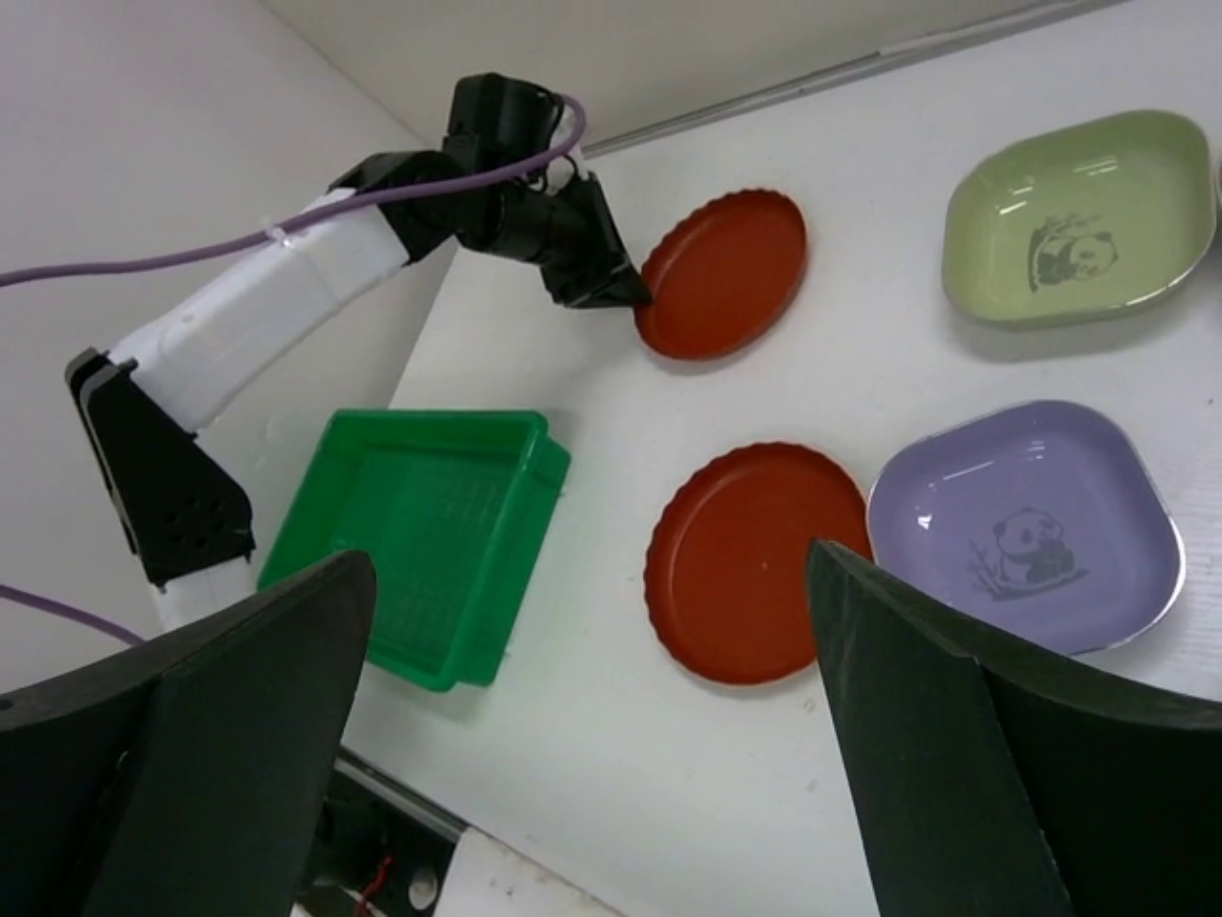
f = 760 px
Prompt: Which side of the reddish-brown plate at pixel (722, 276) is the lavender plate at pixel (1024, 516) on in the image, left or right?
A: right
B: left
Response: A

Prompt: Pick the red plate at pixel (736, 533) as your reference: is the lavender plate at pixel (1024, 516) to the left or to the right in the frame?
A: right
B: left
Response: A

Prompt: Is the 20 cm opening of the gripper wide enough for the reddish-brown plate at pixel (722, 276)?
A: No
B: Yes
Response: B

Prompt: In image coordinates, is the red plate at pixel (736, 533) located right or left of the pale green plate at pixel (1079, 224)?
A: left
B: right
Response: A

